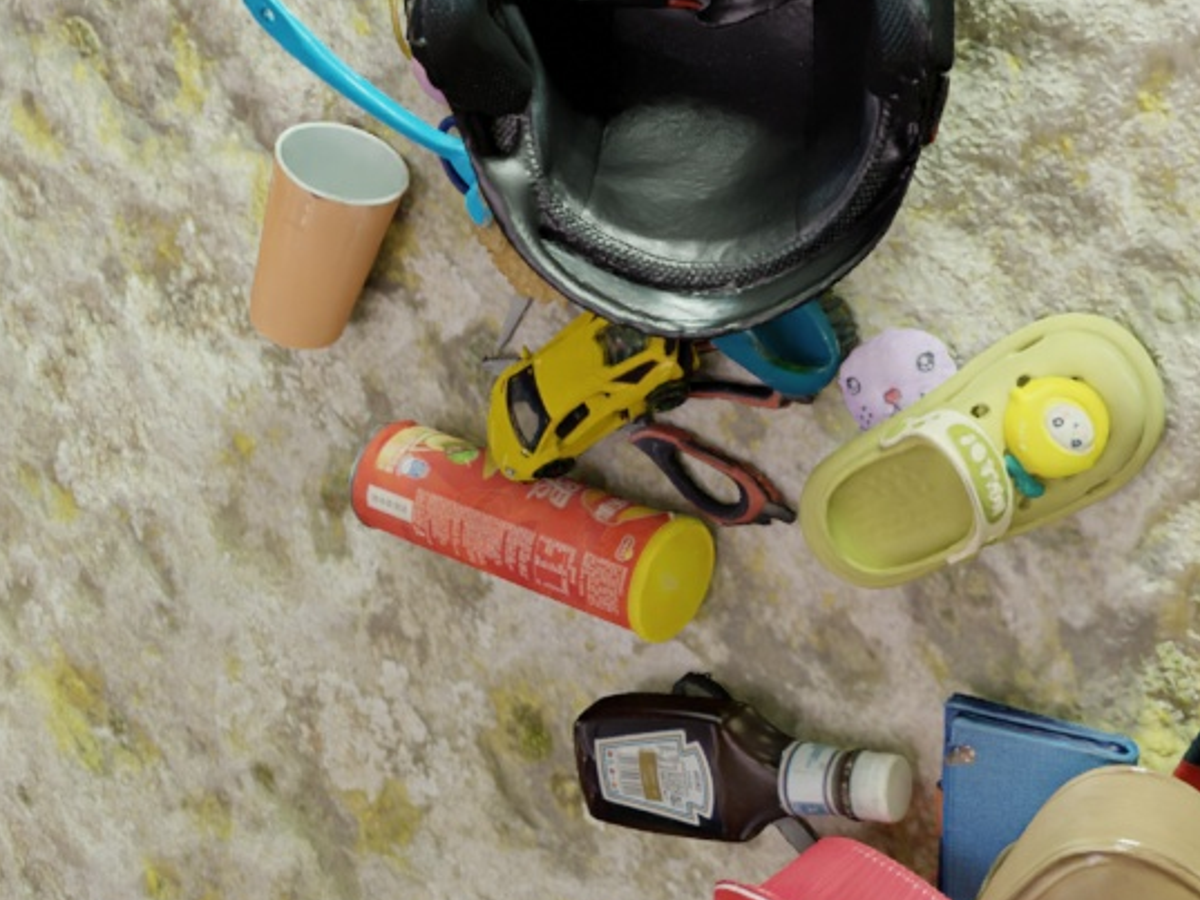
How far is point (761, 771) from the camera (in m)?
1.106
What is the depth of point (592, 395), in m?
1.098
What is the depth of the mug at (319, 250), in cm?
121.6
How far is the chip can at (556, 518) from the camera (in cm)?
117.2
